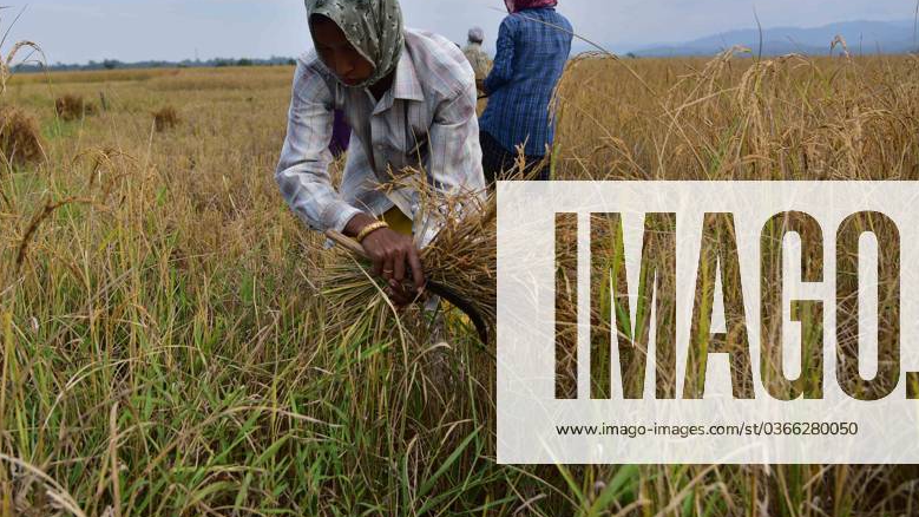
approx. length of the sickle: 33 cm
camera-to-gray patterned head scarf distance: 157 cm
3D dist the farmer bending over at pixel (379, 113) to the bundle of cut rice stalks at pixel (440, 262): 47 cm
